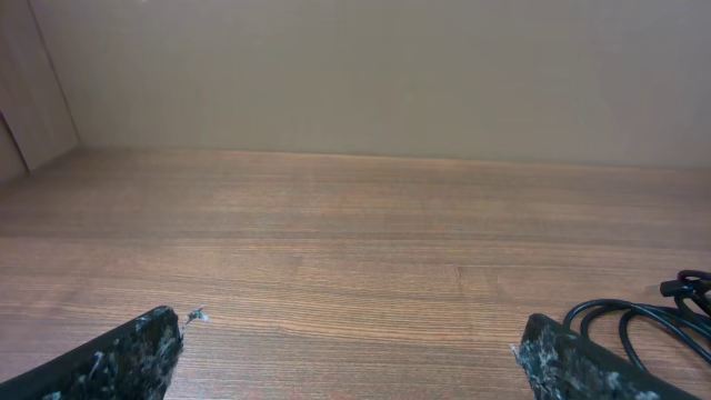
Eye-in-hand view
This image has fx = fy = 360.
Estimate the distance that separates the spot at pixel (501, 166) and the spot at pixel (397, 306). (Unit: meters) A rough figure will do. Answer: Around 0.37 meters.
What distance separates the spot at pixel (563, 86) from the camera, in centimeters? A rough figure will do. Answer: The camera is 55 centimeters from the spot at pixel (563, 86).
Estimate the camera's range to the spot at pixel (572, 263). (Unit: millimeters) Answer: About 383 millimeters from the camera.
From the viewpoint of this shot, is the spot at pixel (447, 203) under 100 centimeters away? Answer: Yes
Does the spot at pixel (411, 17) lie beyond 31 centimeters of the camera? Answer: Yes
